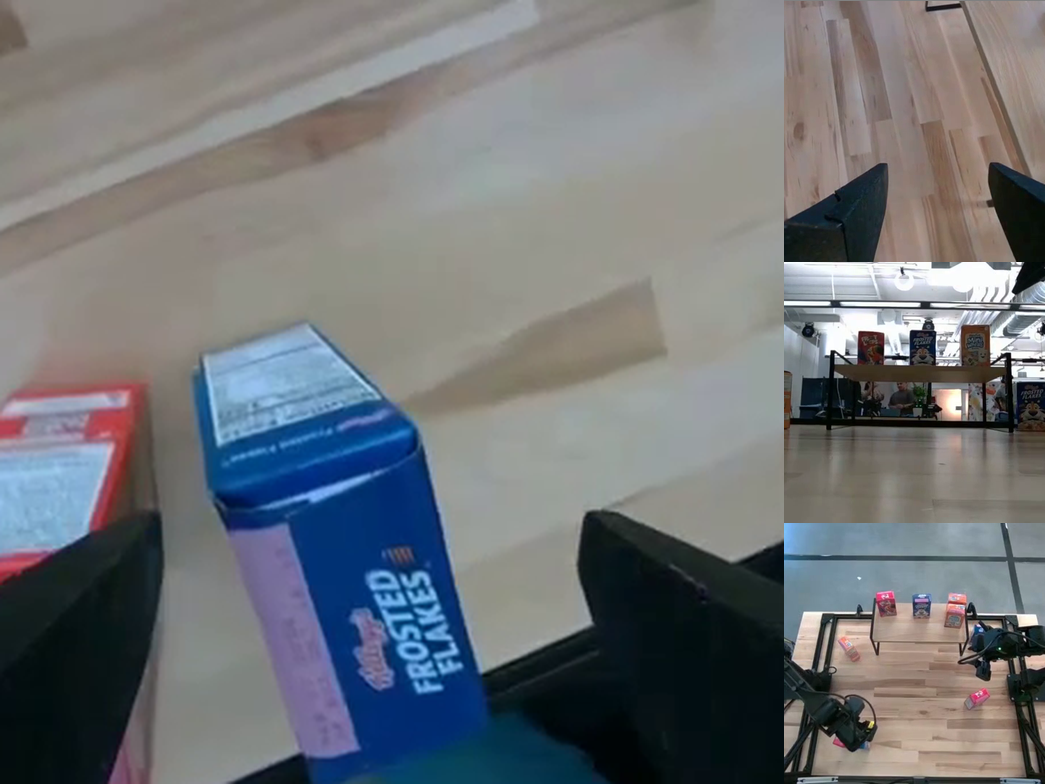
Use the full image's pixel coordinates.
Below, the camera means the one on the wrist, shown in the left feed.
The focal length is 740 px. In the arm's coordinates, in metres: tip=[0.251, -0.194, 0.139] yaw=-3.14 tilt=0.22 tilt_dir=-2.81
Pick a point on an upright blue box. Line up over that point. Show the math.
Upright blue box: pixel (321, 538)
Spot straight below the gripper: (339, 482)
Error right in the image: about -0.004 m
Error up in the image: about -0.010 m
Image right, in the arm's axes = (cos(yaw), sin(yaw)) = (cos(-3.14), sin(-3.14)) = (-1.000, -0.002)
Image up, in the arm's axes = (-sin(yaw), cos(yaw)) = (0.002, -1.000)
Move = error right * image right + error up * image up = -0.004 * (-1.000, -0.002) + (-0.010) * (0.002, -1.000) = (0.004, 0.010) m
Target = tip + move = (0.251, -0.194) + (0.004, 0.010) = (0.255, -0.184) m
Distance to move = sqrt(0.004^2 + 0.010^2) = 0.011 m
Lined up to begin with (within 0.02 m)? 0.011 < 0.02, so yes
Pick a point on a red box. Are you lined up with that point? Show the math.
Red box: pixel (12, 494)
Spot straight below the gripper: (339, 482)
Error right in the image: about -0.064 m
Error up in the image: about -0.012 m
Image right, in the arm's axes = (cos(yaw), sin(yaw)) = (cos(-3.14), sin(-3.14)) = (-1.000, -0.002)
Image up, in the arm's axes = (-sin(yaw), cos(yaw)) = (0.002, -1.000)
Move = error right * image right + error up * image up = -0.064 * (-1.000, -0.002) + (-0.012) * (0.002, -1.000) = (0.064, 0.012) m
Target = tip + move = (0.251, -0.194) + (0.064, 0.012) = (0.315, -0.182) m
Distance to move = sqrt(0.064^2 + 0.012^2) = 0.065 m
Lined up (within 0.02 m)? 0.065 >= 0.02, so no
